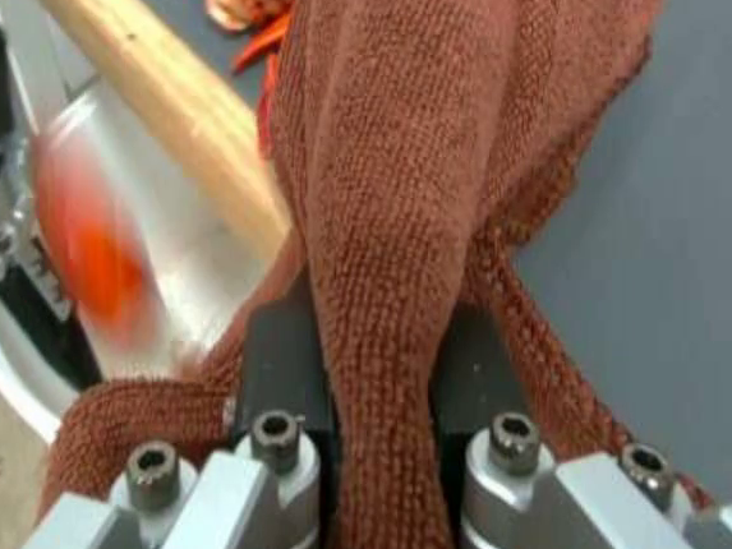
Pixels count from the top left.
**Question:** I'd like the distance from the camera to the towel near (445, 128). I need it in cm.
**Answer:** 10.5 centimeters

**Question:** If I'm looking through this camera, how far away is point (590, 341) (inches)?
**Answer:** 5.2 inches

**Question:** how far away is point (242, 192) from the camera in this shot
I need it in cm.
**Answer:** 15.4 centimeters

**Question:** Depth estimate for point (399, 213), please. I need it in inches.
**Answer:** 3.9 inches

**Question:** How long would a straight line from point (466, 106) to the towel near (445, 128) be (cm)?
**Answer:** 0.6 centimeters

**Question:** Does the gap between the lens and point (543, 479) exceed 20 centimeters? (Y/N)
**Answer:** N

